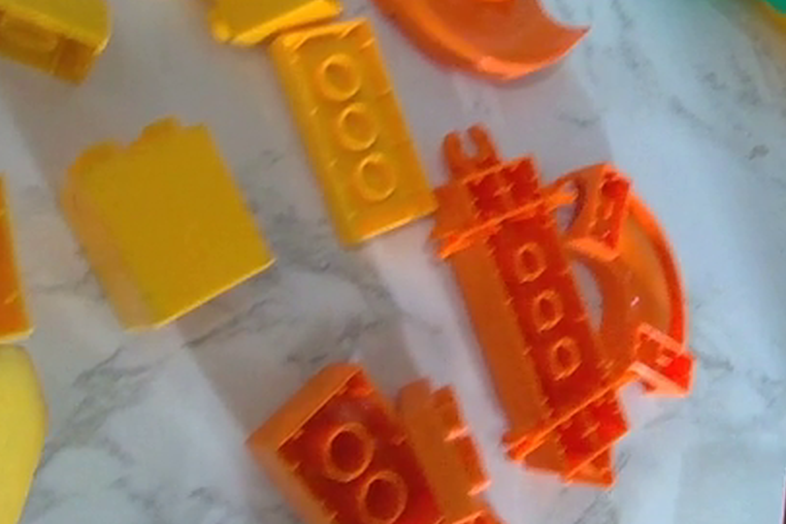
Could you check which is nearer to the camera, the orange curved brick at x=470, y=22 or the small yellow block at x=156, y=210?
The small yellow block.

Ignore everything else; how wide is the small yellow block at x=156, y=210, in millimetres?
39 millimetres.

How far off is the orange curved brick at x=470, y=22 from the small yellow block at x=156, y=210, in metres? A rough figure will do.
0.13 metres.

